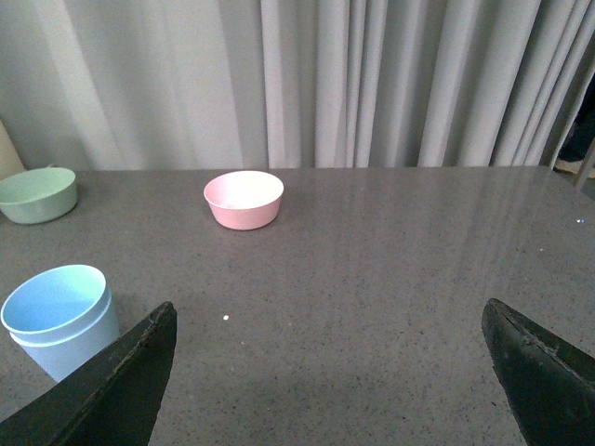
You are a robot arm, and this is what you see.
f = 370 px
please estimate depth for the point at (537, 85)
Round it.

Approx. 62cm

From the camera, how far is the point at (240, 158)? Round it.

Approx. 72cm

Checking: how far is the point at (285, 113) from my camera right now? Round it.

Approx. 66cm

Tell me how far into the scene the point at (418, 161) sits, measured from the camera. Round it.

Approx. 75cm

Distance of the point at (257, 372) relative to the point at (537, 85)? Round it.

Approx. 65cm

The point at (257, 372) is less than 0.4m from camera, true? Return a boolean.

True

